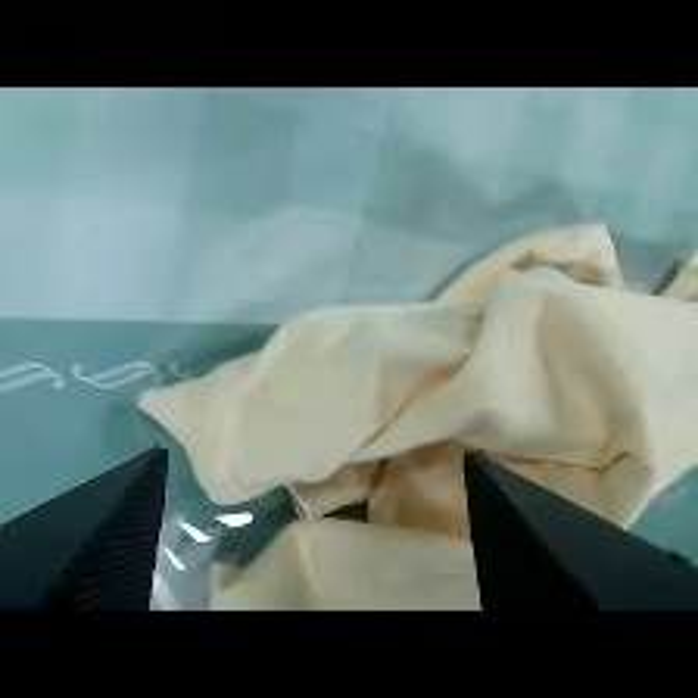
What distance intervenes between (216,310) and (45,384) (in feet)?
0.210

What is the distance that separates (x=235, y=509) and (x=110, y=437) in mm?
66

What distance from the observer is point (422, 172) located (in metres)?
0.306

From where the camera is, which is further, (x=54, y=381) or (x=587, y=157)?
(x=587, y=157)

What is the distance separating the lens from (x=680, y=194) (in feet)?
1.398

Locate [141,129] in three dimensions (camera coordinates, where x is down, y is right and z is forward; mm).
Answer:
(-72, -57, 233)

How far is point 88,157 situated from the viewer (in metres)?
0.226

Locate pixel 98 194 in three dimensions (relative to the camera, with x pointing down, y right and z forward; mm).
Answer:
(-51, -70, 231)

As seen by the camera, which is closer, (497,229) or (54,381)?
(54,381)

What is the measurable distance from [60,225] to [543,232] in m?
0.230

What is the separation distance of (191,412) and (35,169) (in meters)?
0.094

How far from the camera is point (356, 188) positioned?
289mm

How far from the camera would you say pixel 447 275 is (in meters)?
0.334

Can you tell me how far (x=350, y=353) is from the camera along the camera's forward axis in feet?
0.919

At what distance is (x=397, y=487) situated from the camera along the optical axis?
32.2cm

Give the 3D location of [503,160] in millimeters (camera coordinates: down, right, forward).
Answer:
(-89, 79, 332)

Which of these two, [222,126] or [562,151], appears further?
[562,151]

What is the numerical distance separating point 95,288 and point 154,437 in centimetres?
5.9

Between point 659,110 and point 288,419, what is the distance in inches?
10.41

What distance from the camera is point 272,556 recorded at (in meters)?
0.302

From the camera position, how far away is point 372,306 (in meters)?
0.298
